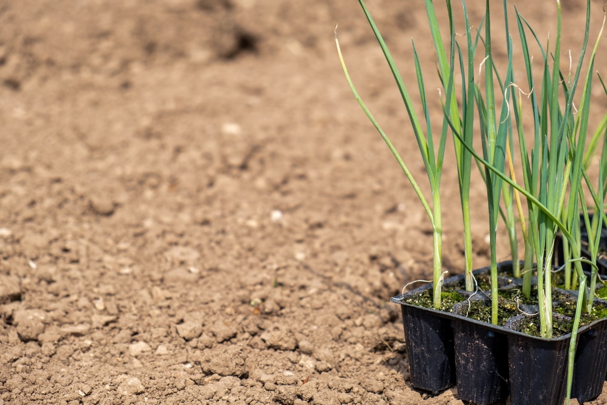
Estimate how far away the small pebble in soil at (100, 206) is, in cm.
164.2
